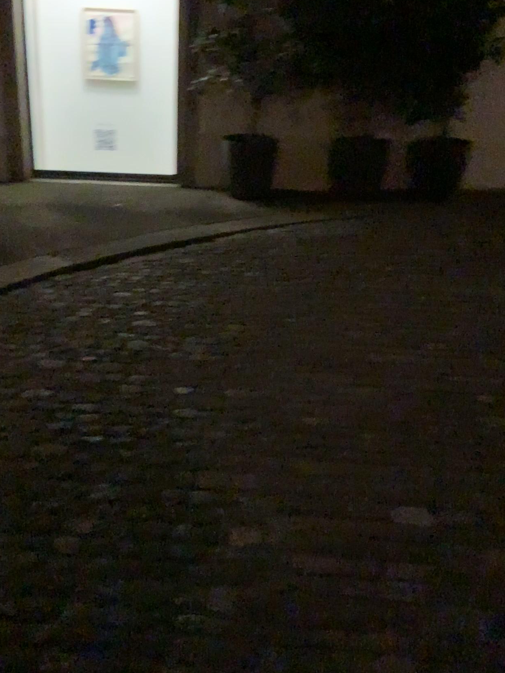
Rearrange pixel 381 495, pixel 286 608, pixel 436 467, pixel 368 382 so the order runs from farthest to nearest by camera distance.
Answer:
pixel 368 382, pixel 436 467, pixel 381 495, pixel 286 608

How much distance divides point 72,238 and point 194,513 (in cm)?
331

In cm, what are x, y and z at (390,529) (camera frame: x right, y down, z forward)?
(41, 58, 199)

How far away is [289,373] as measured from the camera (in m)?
2.93

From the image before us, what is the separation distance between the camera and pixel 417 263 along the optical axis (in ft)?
14.8

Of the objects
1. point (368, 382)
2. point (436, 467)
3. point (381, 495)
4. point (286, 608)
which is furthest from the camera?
point (368, 382)

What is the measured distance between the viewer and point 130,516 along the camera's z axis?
2.03 m

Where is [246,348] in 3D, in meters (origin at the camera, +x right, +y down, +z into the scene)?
(-0.03, 0.06, 3.16)

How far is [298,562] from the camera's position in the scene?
1856 mm

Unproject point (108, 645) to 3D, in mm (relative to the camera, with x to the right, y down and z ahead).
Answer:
(-349, 749, 1598)

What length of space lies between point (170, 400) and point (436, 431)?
1061 mm

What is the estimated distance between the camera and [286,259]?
14.9ft

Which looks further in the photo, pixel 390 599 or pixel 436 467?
pixel 436 467

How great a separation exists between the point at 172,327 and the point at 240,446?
1.16 meters

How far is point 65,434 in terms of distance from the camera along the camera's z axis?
8.02 feet

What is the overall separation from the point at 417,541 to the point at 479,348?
4.89ft

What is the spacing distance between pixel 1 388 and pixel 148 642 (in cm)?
150

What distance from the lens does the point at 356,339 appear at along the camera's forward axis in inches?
129

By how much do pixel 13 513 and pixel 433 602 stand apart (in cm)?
126

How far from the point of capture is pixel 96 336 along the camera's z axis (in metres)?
3.26

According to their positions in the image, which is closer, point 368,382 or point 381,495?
point 381,495

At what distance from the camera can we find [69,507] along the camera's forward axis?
2.06 meters
